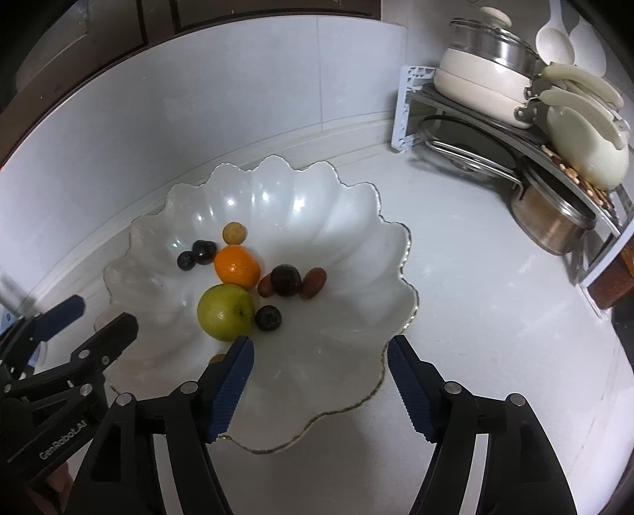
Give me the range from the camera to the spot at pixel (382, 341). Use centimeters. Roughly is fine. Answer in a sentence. From the viewpoint of this photo, the spot at pixel (382, 341) is 15 cm away.
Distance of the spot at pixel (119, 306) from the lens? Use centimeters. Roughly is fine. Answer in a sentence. From the lens, the spot at pixel (119, 306) is about 17 cm away.
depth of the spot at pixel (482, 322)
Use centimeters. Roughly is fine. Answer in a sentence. The estimated depth of the spot at pixel (482, 322) from the camera is 21 cm.
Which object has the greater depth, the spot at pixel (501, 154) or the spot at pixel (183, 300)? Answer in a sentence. Depth comparison of the spot at pixel (501, 154) and the spot at pixel (183, 300): the farther is the spot at pixel (501, 154).
